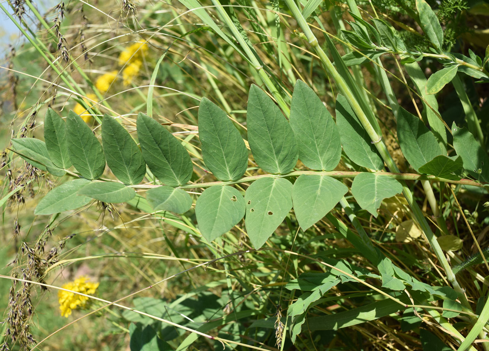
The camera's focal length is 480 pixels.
(1) What distance separates the yellow wildflower at x=73, y=297 from point x=274, y=162 in millimeters?
Solution: 231
(2) For this image, determine the depth of point x=249, y=291. (in millimeters)
Solution: 324
(3) From this vantage point, how far off is the yellow wildflower at x=73, y=297 in millimeters?
Solution: 371
(4) what is distance of point x=235, y=163 to the camera
(in millimeters)
Solution: 223
(5) need distance point x=276, y=151 to point x=235, y=163
(in millimeters)
Solution: 20
(6) What's the camera depth reading for point x=274, y=162 in millimeters?
Solution: 224
